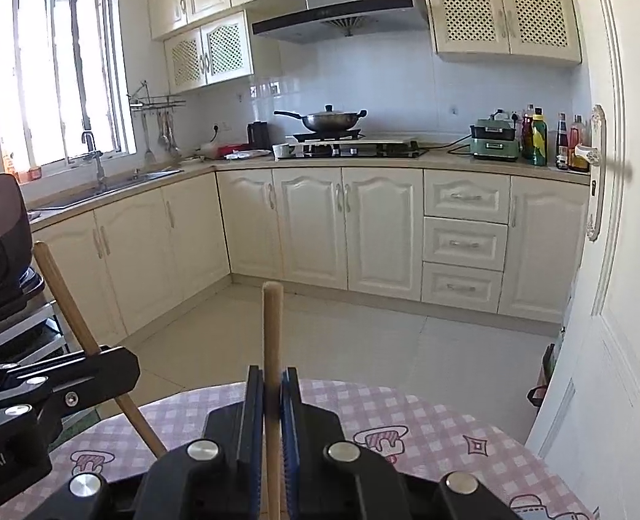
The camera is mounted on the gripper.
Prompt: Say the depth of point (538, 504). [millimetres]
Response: 230

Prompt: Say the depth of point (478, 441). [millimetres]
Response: 311

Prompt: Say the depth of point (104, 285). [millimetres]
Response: 1527

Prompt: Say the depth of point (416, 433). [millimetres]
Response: 333

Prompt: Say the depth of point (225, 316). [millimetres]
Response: 2004

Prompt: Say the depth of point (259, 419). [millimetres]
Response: 89

